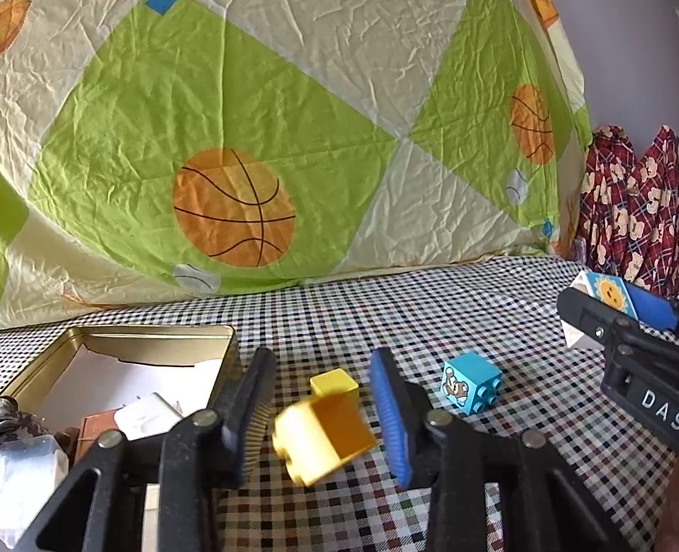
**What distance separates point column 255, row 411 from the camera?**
8.4 centimetres.

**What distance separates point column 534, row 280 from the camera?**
44.8 centimetres.

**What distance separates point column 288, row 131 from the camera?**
37.4 centimetres.

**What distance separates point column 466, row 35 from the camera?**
40.0 centimetres.

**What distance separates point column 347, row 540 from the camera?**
13.2 centimetres.

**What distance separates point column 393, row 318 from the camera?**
37.7 centimetres.

